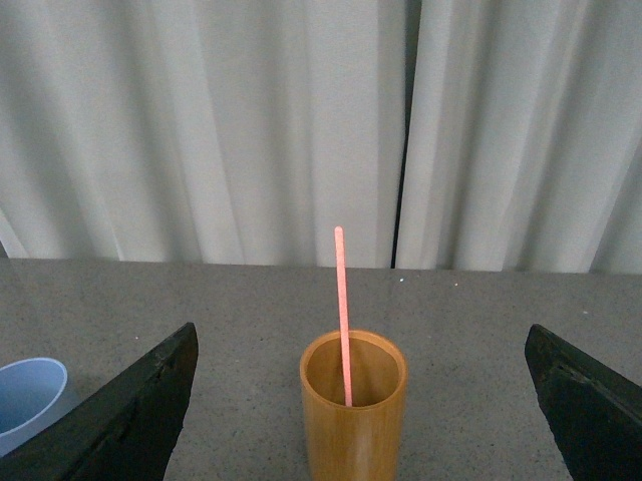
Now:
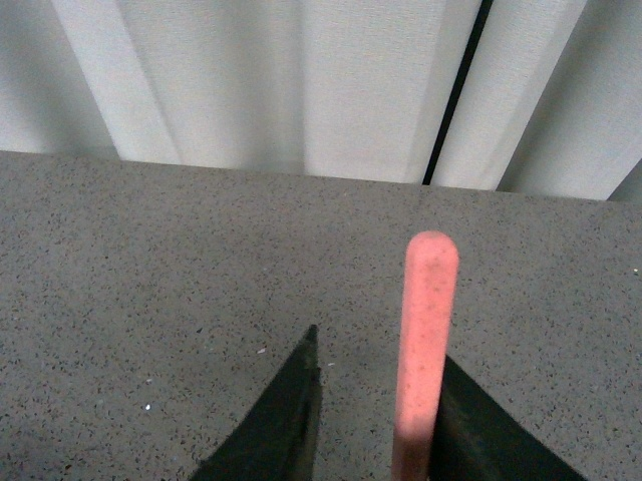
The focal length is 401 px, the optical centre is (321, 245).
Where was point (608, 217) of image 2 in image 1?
[499, 279]
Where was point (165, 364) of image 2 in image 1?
[245, 354]
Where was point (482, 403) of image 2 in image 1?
on the gripper
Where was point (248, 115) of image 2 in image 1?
[283, 234]
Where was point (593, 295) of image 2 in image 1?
[484, 317]
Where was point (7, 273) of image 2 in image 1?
[155, 319]
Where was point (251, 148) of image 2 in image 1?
[284, 253]
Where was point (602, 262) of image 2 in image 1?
[492, 301]
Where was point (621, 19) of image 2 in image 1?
[469, 176]
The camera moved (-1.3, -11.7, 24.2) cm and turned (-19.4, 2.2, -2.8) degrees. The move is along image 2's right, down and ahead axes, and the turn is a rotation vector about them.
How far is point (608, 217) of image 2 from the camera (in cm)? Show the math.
In image 1: (499, 279)
Lens distortion: small
Without the rotation = (499, 279) rotated by (19.4, -2.2, 2.8) degrees = (487, 150)
Shift in x = 487 - 608 = -121 px
Pixels from centre = 487 - 321 = 166 px
Depth = (focal length × move right - pixels from centre × move ahead) / shift = (401 × (-1.3) - 166 × 24.2) / (-121) = (-521.3 - 4017.2) / (-121) = -4538.5 / (-121) = 37.5 cm
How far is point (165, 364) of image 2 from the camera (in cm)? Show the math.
In image 1: (245, 354)
Lens distortion: small
Without the rotation = (245, 354) rotated by (19.4, -2.2, 2.8) degrees = (230, 212)
Shift in y = 212 - 364 = -152 px
Pixels from centre = 212 - 245 = -33 px
Depth = (focal length × move down - pixels from centre × move ahead) / shift = (401 × (-11.7) - (-33) × 24.2) / (-152) = (-4691.7 - (-798.6)) / (-152) = -3893.1 / (-152) = 25.6 cm
